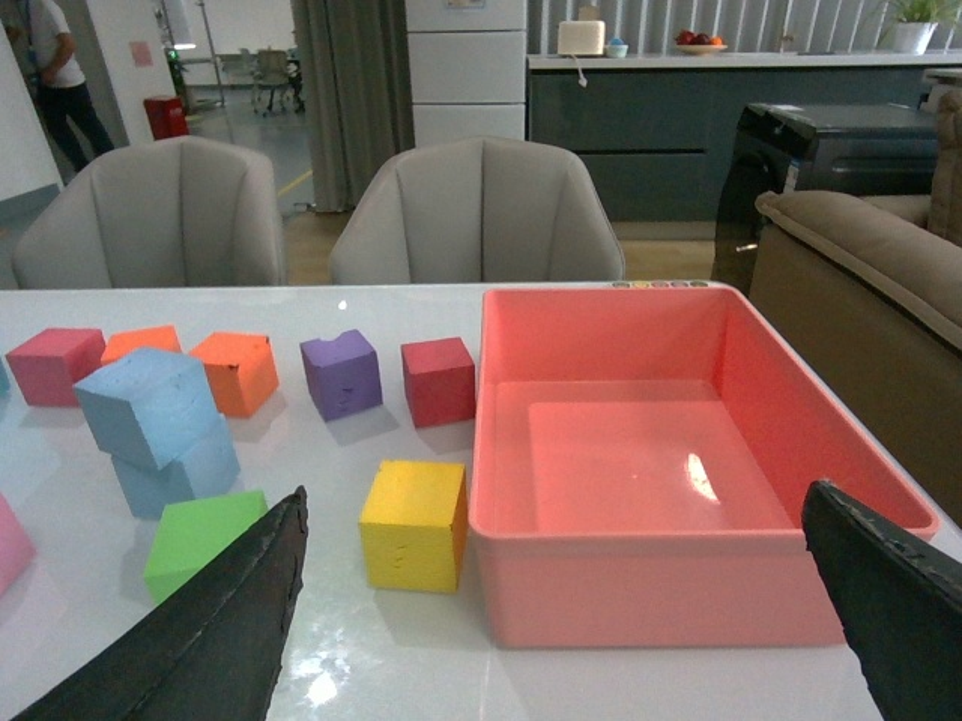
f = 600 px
> If the hand keeps moving straight where it points, how far until the fingertips are level with the pink bin near (647, 564)?
The gripper's remaining advance to be level with the pink bin near (647, 564) is 14.6 centimetres.
> Give me the in-plane correction for aiming the gripper at the pink bin near (647, 564).
For a straight-on approach to the pink bin near (647, 564), shift the end effector 7.9 centimetres to the right and 17.9 centimetres down.
